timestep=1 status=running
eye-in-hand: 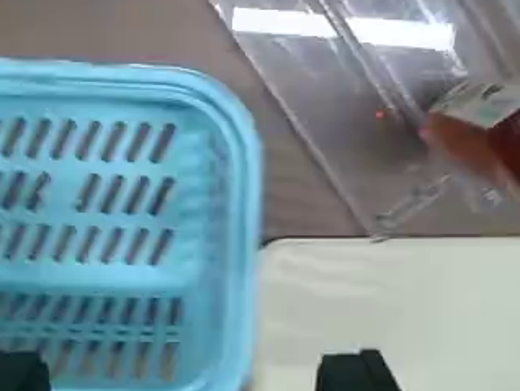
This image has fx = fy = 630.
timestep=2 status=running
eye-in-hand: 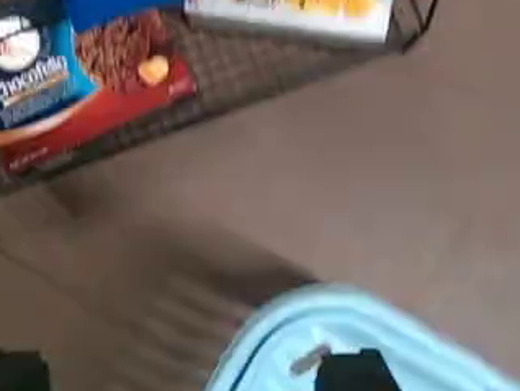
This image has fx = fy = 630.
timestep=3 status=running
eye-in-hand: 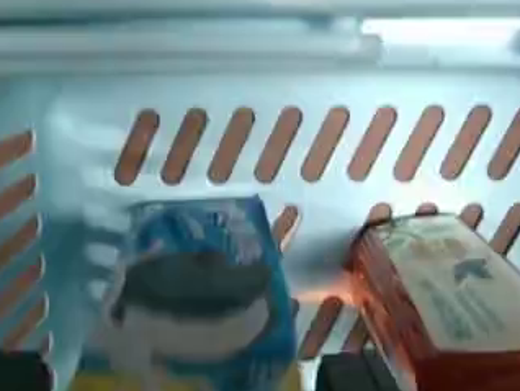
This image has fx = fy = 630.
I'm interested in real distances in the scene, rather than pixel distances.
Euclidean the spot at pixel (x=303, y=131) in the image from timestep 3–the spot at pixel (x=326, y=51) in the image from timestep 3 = 17.6 cm
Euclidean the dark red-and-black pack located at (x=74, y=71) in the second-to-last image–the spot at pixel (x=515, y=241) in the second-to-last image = 37.8 cm
